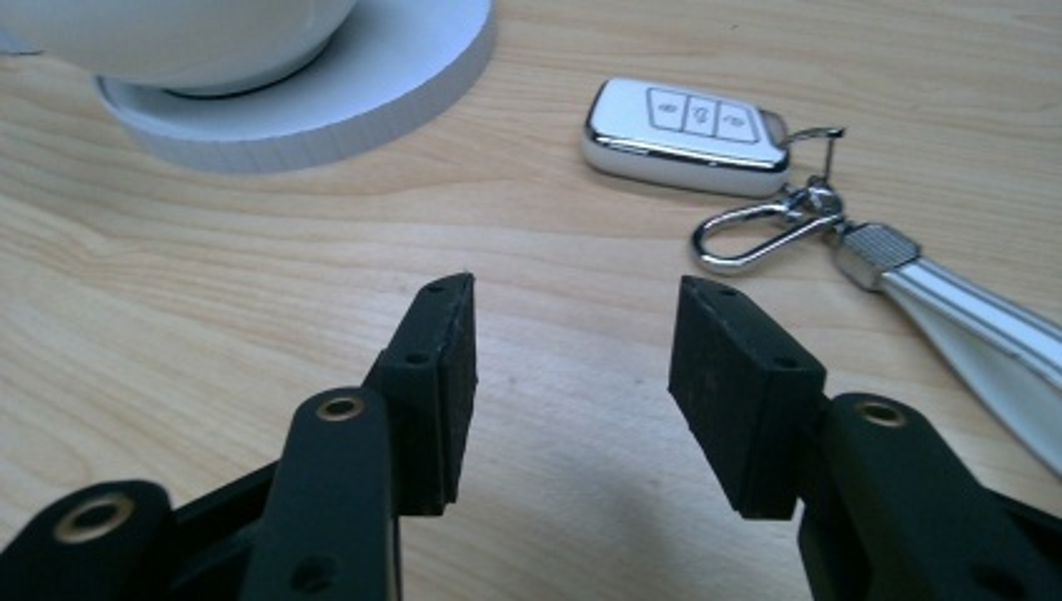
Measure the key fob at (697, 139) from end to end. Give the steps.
True size ≈ 6.4 cm
Endpoints: (587, 120), (786, 156)
Size in pixels = √((786 − 587)² + (156 − 120)²) = 202 px
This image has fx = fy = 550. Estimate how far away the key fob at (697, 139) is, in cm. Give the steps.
Depth = focal length × true size ÷ size in pixels = 550 × 6.4 ÷ 202 = 17.4 cm
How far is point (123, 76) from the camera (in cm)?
17.7
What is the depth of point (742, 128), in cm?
17.5
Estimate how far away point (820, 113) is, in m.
0.201
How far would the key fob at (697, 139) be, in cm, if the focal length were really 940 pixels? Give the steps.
Depth = focal length × true size ÷ size in pixels = 940 × 6.4 ÷ 202 = 29.8 cm
